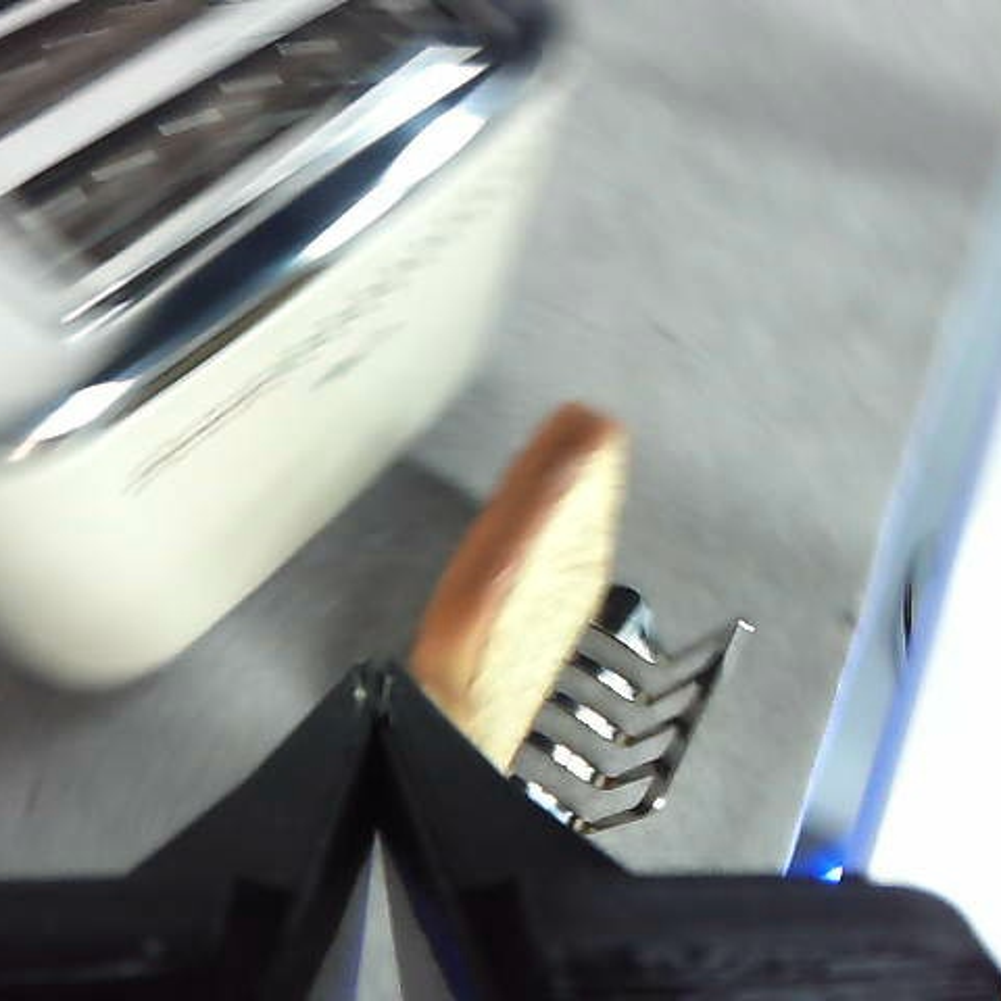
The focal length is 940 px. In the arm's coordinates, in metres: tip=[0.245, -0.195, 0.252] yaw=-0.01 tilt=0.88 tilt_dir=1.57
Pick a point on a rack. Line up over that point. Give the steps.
Rack: at (632, 697)
Spot straight below the gripper: (386, 932)
Error right in the image ≈ 0.100 m
Error up in the image ≈ 0.087 m
Image right, in the arm's axes = (cos(yaw), sin(yaw)) = (cos(-0.01), sin(-0.01)) = (1.000, -0.010)
Image up, in the arm's axes = (-sin(yaw), cos(yaw)) = (0.010, 1.000)
Move = error right × image right + error up × image up = 0.100 × (1.000, -0.010) + 0.087 × (0.010, 1.000) = (0.101, 0.086) m
Target = tip + move = (0.245, -0.195) + (0.101, 0.086) = (0.346, -0.109) m
Distance to move = √(0.101² + 0.086²) = 0.133 m
Lined up already (within 0.02 m)? 0.133 ≥ 0.02, so no
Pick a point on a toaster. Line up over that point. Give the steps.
Toaster: at (172, 397)
Spot straight below the gripper: (386, 932)
Error right in the image ≈ -0.052 m
Error up in the image ≈ 0.105 m
Image right, in the arm's axes = (cos(yaw), sin(yaw)) = (cos(-0.01), sin(-0.01)) = (1.000, -0.010)
Image up, in the arm's axes = (-sin(yaw), cos(yaw)) = (0.010, 1.000)
Move = error right × image right + error up × image up = -0.052 × (1.000, -0.010) + 0.105 × (0.010, 1.000) = (-0.051, 0.106) m
Target = tip + move = (0.245, -0.195) + (-0.051, 0.106) = (0.194, -0.089) m
Distance to move = √((-0.051)² + 0.106²) = 0.118 m
Lined up already (within 0.02 m)? 0.118 ≥ 0.02, so no
